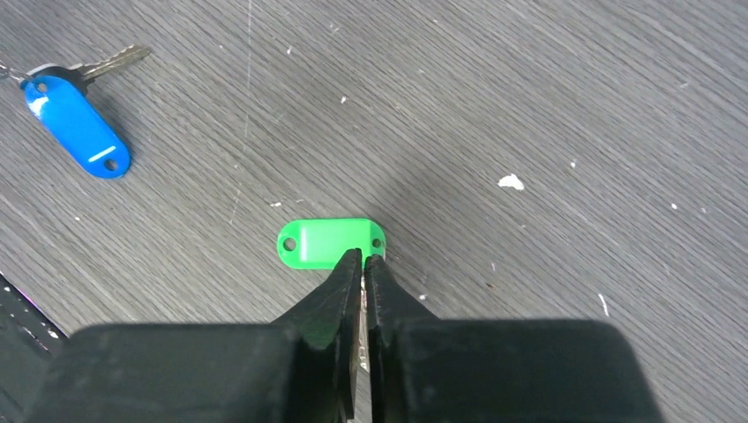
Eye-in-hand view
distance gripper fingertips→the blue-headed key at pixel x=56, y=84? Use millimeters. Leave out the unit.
147
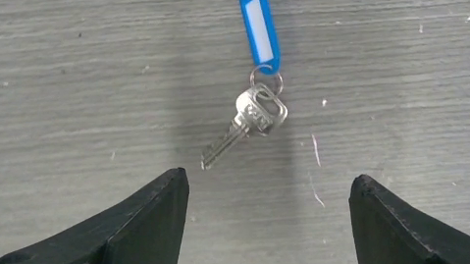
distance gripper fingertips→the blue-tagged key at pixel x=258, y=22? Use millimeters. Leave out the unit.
93
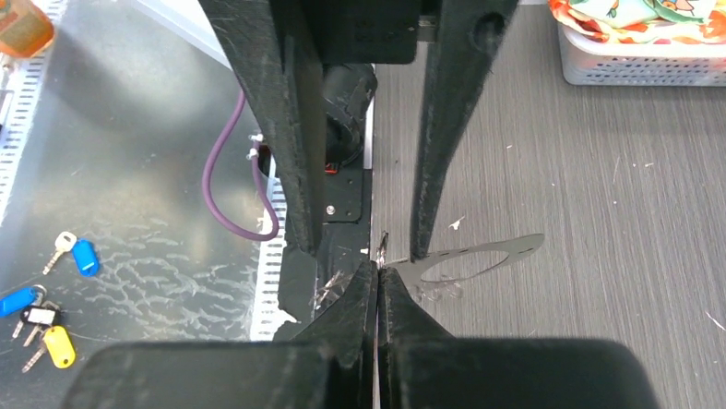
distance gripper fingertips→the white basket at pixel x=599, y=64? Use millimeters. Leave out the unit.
434
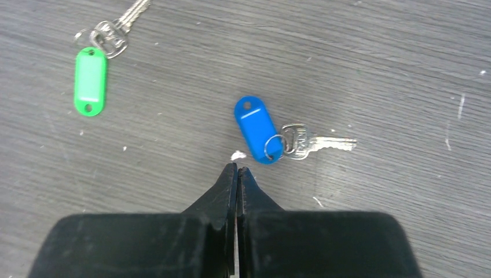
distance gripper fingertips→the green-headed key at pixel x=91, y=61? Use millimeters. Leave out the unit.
131
